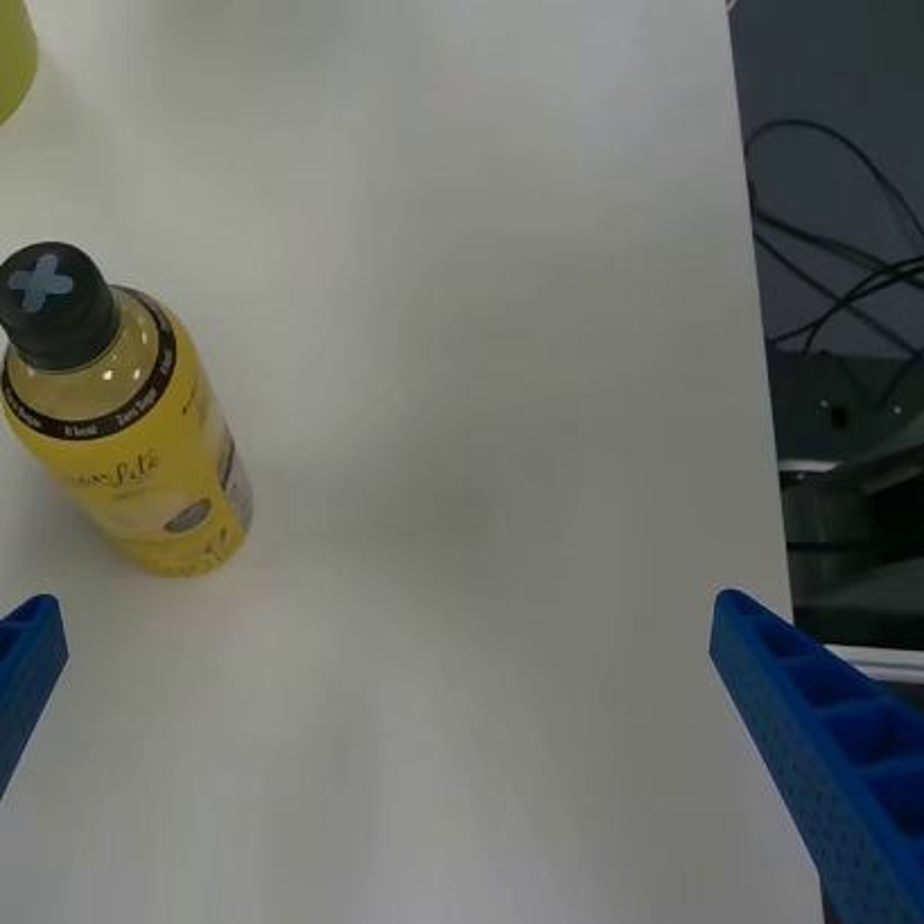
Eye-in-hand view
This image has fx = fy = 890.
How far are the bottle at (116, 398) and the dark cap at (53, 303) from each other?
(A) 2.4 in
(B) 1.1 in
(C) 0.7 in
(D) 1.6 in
D
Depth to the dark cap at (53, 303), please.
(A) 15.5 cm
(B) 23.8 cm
B
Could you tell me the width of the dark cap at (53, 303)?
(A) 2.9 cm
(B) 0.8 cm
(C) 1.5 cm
A
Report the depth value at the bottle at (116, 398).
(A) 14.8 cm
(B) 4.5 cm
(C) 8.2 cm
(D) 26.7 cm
D
